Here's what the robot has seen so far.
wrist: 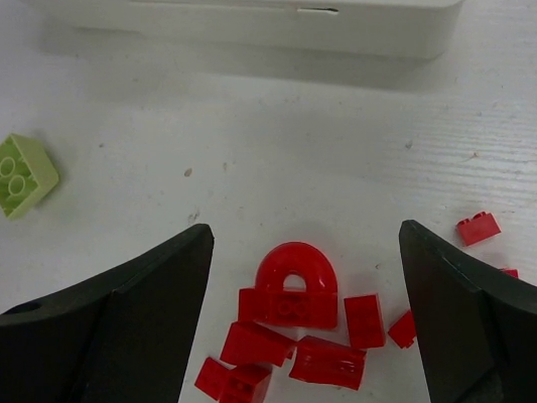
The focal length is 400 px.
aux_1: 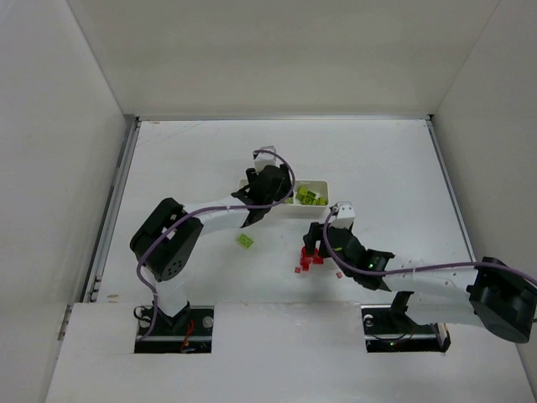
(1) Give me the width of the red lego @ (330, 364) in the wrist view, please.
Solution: 0.7 in
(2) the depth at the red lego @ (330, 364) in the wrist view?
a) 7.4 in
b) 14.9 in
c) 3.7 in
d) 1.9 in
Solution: a
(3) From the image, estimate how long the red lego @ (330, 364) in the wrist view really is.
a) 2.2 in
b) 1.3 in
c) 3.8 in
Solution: b
